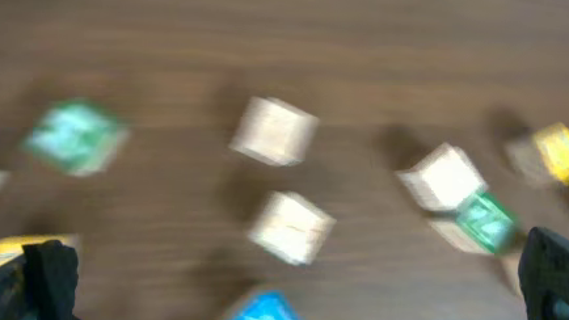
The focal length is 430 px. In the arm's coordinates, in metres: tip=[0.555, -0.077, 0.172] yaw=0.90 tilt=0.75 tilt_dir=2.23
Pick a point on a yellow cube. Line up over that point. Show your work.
Yellow cube: pixel (556, 142)
Spot straight below the gripper: (219, 241)
Offset right in the image ≈ 0.236 m
Offset up in the image ≈ 0.069 m
Image right, in the arm's axes = (cos(yaw), sin(yaw)) = (cos(0.90), sin(0.90)) = (0.622, 0.783)
Image up, in the arm's axes = (-sin(yaw), cos(yaw)) = (-0.783, 0.622)
Move = offset right · image right + offset up · image up = 0.236 · (0.622, 0.783) + 0.069 · (-0.783, 0.622) = (0.093, 0.228) m
Goal = tip + move = (0.555, -0.077) + (0.093, 0.228) = (0.648, 0.151) m
Distance to move = √(0.093² + 0.228²) = 0.246 m
Already lined up (within 0.02 m)? 0.246 ≥ 0.02, so no
